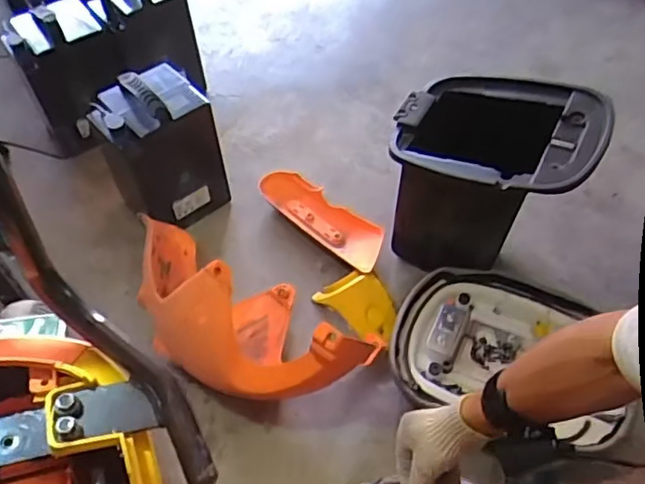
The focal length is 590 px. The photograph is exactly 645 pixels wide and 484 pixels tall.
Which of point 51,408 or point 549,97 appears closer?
point 51,408

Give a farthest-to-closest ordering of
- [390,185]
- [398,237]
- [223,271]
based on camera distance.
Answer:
[390,185] → [398,237] → [223,271]

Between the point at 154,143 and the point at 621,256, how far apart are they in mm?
912

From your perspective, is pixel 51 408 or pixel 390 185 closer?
pixel 51 408

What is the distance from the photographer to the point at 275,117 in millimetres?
1455

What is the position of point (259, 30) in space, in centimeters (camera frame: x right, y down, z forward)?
(-17.3, -57.9, 162.3)

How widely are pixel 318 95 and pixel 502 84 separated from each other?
23.99 inches

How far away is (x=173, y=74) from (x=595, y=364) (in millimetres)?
892

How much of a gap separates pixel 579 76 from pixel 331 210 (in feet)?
2.667

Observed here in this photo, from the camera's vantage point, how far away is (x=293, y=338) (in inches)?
41.42

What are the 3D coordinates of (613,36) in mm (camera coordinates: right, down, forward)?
(772, -544, 1569)

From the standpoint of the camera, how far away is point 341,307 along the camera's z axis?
1.027 metres

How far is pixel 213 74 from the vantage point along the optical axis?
153.6 centimetres

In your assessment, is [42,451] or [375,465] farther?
[375,465]

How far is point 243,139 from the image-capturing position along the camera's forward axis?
1395mm

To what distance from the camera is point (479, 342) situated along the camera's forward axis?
3.149 feet

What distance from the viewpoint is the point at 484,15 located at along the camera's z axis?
5.511 feet

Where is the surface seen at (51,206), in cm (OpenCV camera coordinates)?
(-58.8, -7.7, 128.6)

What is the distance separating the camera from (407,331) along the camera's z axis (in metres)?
0.974

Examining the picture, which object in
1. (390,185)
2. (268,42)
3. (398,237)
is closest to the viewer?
(398,237)

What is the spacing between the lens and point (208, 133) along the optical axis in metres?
1.115

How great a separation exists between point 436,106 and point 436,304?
0.332m

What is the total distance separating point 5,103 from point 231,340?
39.80 inches
